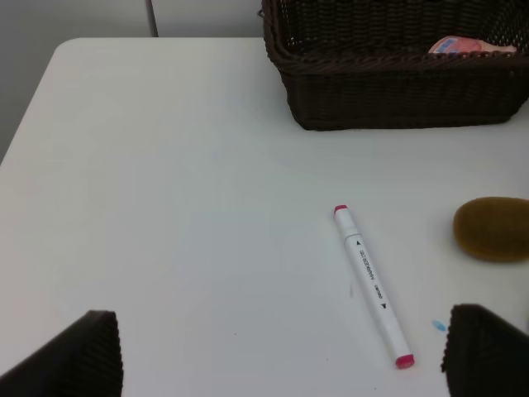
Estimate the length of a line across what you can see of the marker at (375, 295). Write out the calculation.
Physical span: about 15.3 cm
Edge pixels: (337, 206), (406, 367)
Span in pixels = sqrt((406 - 337)^2 + (367 - 206)^2) = 175 px
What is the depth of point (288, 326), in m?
0.395
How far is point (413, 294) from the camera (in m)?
0.415
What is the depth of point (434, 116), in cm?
54.1
